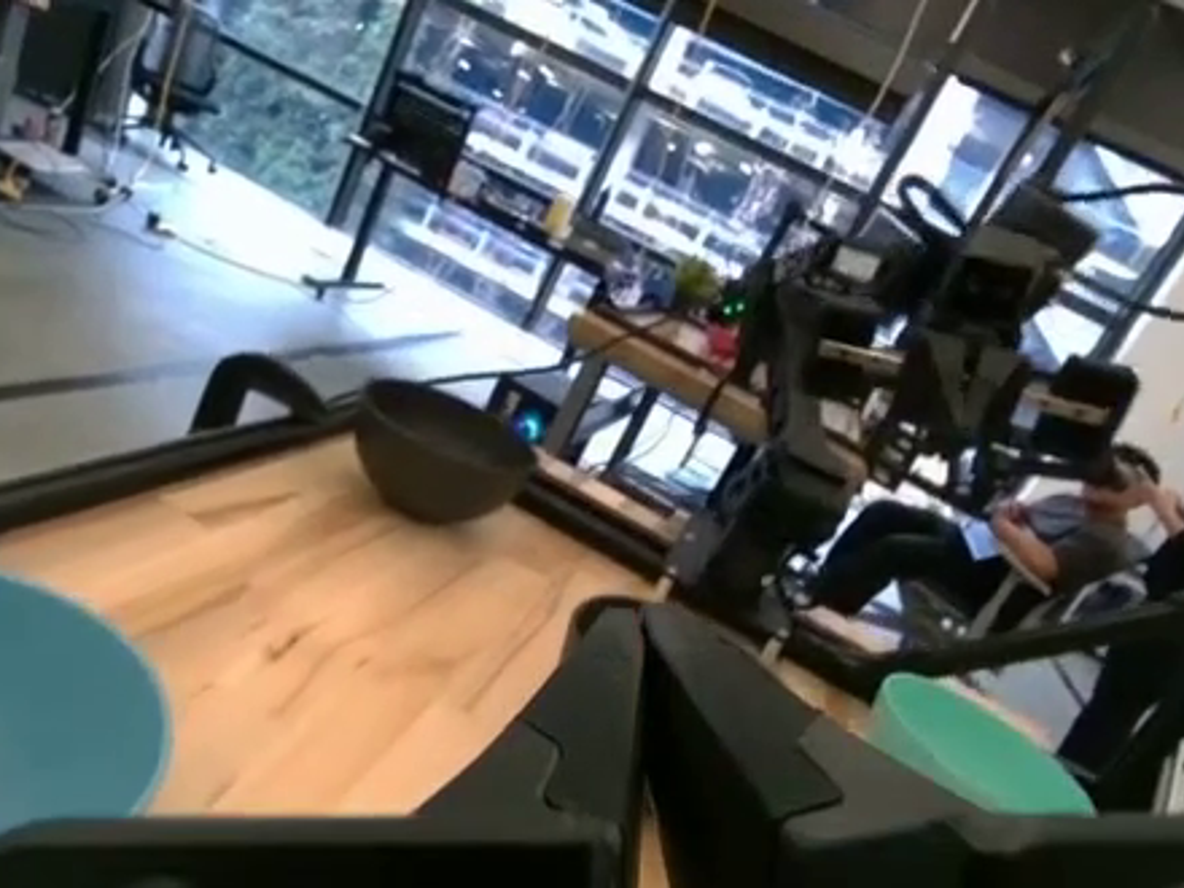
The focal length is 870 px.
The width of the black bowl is 5.2 in.
